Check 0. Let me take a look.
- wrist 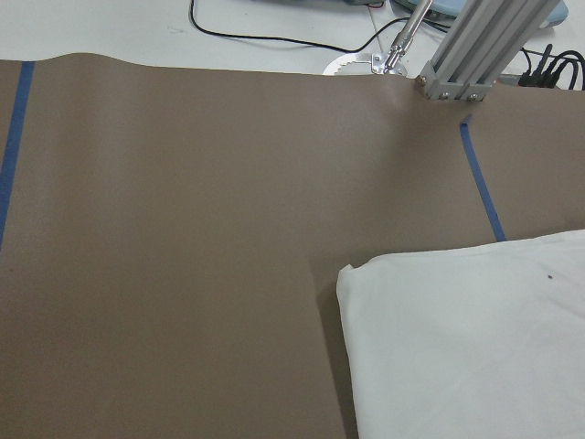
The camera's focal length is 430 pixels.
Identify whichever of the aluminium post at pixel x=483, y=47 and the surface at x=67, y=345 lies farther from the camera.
the aluminium post at pixel x=483, y=47
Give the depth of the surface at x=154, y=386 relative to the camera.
269 mm
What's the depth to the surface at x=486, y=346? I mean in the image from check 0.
324 mm
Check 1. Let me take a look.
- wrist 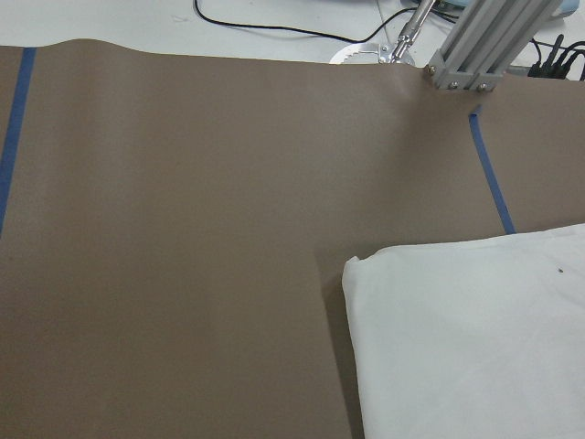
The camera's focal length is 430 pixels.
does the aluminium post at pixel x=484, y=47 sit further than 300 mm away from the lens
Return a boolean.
true
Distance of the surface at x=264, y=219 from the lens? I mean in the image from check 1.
326 mm
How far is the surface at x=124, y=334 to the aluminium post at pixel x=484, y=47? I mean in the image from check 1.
375 mm
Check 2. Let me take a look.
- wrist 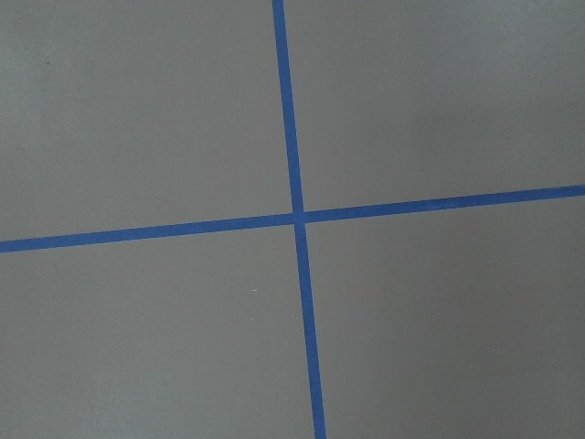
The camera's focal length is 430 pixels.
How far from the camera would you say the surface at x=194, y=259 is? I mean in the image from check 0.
312 mm
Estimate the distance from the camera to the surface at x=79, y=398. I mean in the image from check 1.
251 mm
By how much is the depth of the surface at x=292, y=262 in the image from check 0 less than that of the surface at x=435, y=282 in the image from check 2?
53 mm
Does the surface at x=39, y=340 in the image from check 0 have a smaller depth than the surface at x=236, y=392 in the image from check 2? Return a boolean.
true
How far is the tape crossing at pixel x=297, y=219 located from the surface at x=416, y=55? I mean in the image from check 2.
182 mm
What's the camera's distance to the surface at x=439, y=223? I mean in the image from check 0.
369 mm
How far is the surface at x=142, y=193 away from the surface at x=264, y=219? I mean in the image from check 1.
93 mm
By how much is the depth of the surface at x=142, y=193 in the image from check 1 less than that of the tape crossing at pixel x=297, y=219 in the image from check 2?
61 mm
